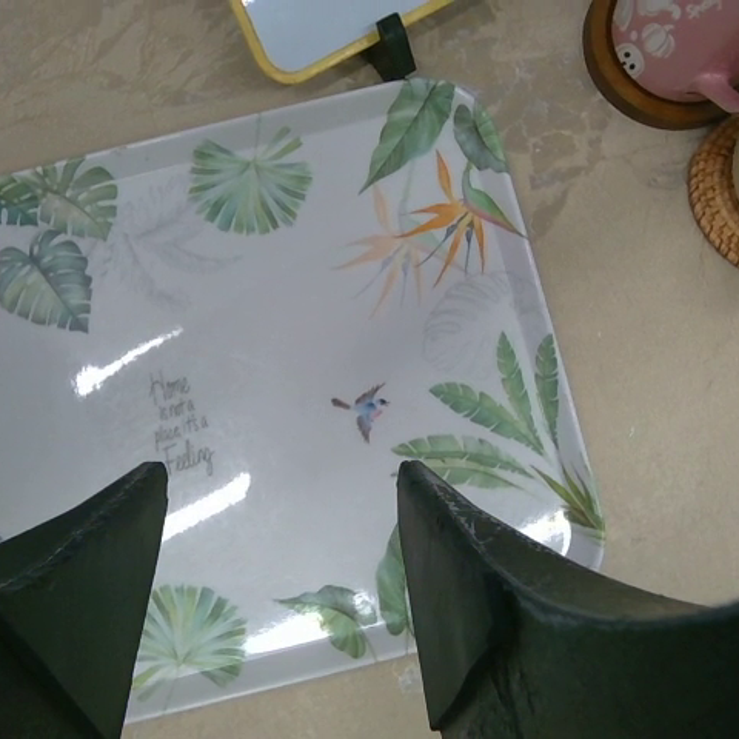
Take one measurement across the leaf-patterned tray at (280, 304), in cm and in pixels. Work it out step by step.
True size ≈ 31.1 cm
Opposite edges: (115, 150), (246, 692)
Size in the image = sqrt((246 - 115)^2 + (692 - 150)^2) = 558 px
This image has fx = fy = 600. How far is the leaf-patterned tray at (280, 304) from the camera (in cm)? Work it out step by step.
Depth = focal length * true size / size in the image = 600 * 31.1 / 558 = 33.4 cm
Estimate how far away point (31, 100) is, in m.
0.358
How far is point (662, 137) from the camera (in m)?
0.353
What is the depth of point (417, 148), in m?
0.349
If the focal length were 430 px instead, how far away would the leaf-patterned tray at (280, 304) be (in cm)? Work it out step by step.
Depth = focal length * true size / size in the image = 430 * 31.1 / 558 = 24.0 cm
